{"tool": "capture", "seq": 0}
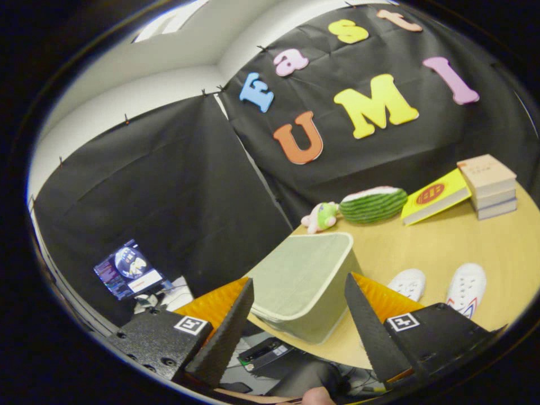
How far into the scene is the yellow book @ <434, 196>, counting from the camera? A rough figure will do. roughly 42 cm
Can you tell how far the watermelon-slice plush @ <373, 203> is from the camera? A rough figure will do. roughly 61 cm
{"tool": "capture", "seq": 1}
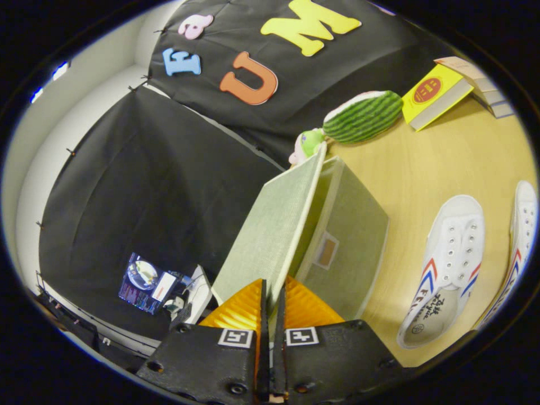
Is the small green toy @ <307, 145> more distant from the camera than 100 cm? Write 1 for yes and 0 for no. 0
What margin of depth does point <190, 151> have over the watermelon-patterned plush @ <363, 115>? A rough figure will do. roughly 71 cm
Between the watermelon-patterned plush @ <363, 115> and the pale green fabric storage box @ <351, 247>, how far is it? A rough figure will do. roughly 42 cm
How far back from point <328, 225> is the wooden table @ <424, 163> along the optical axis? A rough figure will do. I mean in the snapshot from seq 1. roughly 9 cm
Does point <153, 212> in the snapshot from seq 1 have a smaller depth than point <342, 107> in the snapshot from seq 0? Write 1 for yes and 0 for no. 0
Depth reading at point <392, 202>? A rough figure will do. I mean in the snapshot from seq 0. roughly 58 cm
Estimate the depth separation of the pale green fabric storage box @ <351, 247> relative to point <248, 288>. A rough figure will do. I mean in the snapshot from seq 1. roughly 9 cm
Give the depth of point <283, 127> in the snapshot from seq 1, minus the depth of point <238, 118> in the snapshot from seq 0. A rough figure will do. -51 cm
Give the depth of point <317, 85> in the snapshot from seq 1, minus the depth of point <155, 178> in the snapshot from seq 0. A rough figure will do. -56 cm
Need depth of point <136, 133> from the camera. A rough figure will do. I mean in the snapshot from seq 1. roughly 102 cm
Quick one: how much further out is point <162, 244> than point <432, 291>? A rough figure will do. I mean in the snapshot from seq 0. roughly 89 cm
